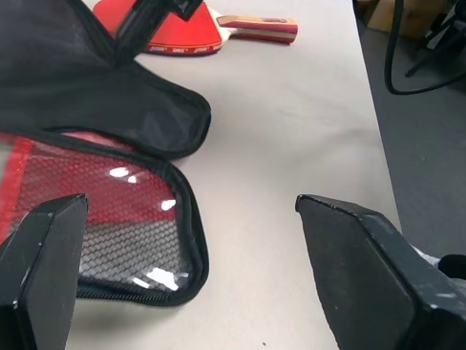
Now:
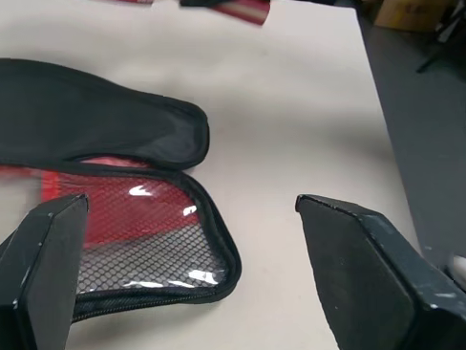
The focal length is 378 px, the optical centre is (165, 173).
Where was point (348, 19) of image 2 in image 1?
[346, 8]
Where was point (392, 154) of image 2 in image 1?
[381, 140]
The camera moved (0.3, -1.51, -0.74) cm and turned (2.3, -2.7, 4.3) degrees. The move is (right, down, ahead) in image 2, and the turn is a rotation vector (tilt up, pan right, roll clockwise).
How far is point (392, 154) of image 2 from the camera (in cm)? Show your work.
In image 1: (381, 140)
Lens distortion: small
With the camera's turn undone = (381, 140) rotated by (-2.3, 2.7, -4.3) degrees = (402, 137)
Parallax in y = 137 - 154 = -17 px
Pixels from centre = 137 - 173 = -36 px
Depth = (focal length * move down - pixels from centre * move ahead) / parallax = (378 * (-1.51) - (-36) * (-0.74)) / (-17) = (-570.78 - 26.64) / (-17) = -597.42 / (-17) = 35.1 cm
